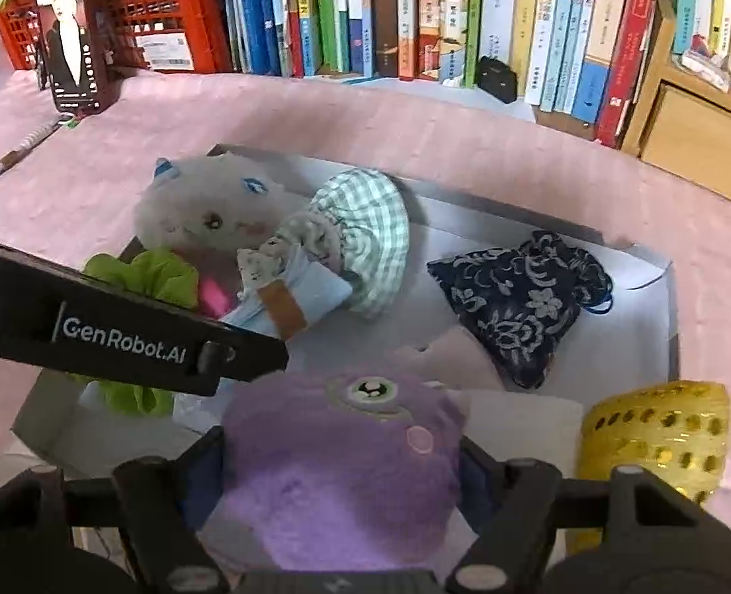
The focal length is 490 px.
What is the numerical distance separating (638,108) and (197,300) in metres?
0.34

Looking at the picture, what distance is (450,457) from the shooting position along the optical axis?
11.4cm

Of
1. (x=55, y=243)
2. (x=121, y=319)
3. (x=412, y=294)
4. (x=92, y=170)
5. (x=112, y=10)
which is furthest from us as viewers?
(x=112, y=10)

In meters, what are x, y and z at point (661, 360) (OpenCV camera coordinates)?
(0.155, 0.031, 0.222)

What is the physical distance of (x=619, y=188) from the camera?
32.7 centimetres

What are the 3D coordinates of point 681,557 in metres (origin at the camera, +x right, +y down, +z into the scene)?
(0.045, 0.036, 0.052)

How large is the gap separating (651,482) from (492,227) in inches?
8.54

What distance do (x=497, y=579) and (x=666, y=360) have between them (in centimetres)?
21.3

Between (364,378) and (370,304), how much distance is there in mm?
109

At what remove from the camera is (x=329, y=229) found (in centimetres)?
23.7

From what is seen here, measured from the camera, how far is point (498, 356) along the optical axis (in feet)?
0.72

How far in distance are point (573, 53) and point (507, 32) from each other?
0.06 meters

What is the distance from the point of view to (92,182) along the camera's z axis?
0.34m

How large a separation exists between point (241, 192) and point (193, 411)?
0.11 m

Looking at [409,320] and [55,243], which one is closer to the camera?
[409,320]

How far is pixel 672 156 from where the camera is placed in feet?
1.06

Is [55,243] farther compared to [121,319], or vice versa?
[55,243]

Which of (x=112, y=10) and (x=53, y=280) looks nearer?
(x=53, y=280)

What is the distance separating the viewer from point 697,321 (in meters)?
0.26

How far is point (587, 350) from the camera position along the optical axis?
0.24m

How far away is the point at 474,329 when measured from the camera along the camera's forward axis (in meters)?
0.23

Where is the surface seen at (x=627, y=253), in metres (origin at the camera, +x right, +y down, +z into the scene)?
(0.151, -0.026, 0.255)

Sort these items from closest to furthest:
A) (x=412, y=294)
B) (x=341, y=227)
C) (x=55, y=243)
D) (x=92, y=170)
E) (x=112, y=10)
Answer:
(x=341, y=227) < (x=412, y=294) < (x=55, y=243) < (x=92, y=170) < (x=112, y=10)
